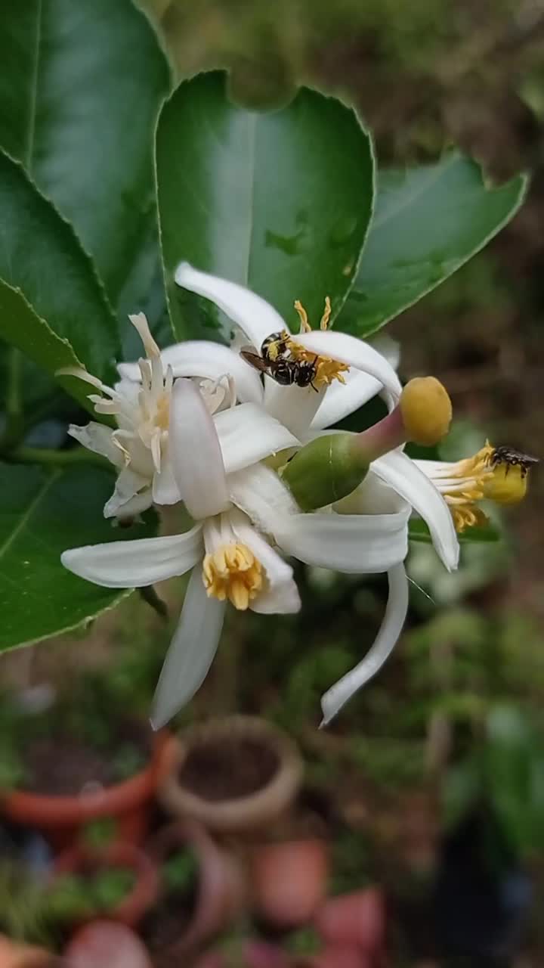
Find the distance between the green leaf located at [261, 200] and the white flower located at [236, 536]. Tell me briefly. 8.3 cm
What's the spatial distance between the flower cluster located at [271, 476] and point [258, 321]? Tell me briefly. I get 3.1 cm.
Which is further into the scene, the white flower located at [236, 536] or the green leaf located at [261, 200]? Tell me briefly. I'd go with the green leaf.
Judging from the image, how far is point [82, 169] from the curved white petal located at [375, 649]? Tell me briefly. Roughly 10.7 cm in a straight line.
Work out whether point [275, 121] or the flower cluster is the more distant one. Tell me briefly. It's point [275, 121].
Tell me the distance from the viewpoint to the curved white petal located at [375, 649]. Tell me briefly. The depth is 22.3 cm.
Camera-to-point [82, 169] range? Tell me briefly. The camera is 27.2 cm from point [82, 169].
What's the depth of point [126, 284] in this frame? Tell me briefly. Its depth is about 27.7 cm.
